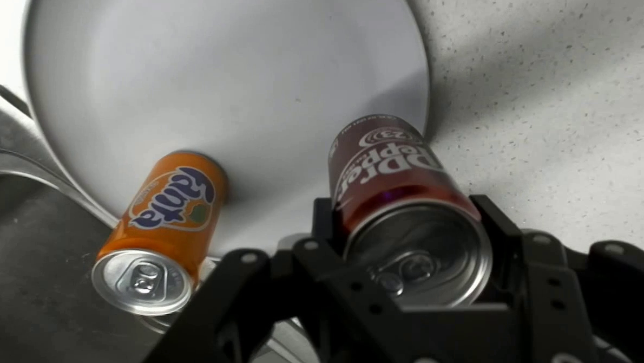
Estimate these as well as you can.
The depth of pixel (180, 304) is 23.7 centimeters.
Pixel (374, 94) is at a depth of 27.7 centimeters.
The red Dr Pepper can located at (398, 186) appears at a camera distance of 14.0 centimeters.
